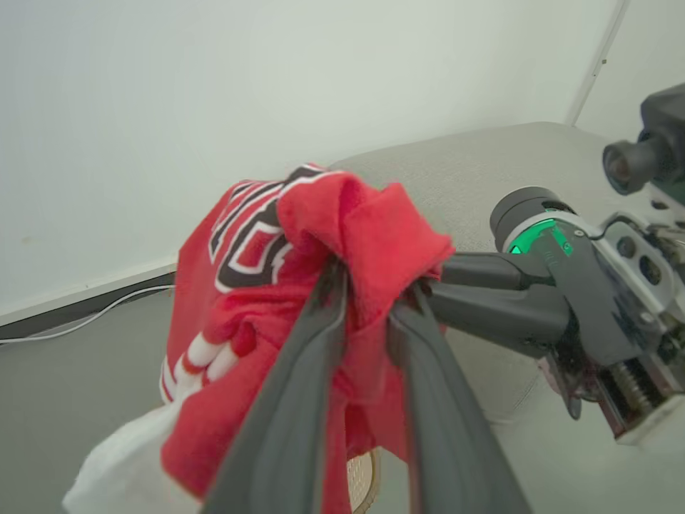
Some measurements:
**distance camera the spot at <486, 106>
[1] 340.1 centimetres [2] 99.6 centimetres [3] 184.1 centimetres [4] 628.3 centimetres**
[2]

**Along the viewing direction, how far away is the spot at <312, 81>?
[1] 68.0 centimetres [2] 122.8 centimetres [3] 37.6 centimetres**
[1]

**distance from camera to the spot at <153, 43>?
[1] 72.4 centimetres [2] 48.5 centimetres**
[2]

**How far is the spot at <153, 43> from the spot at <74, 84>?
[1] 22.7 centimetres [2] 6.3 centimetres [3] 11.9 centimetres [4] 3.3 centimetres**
[3]

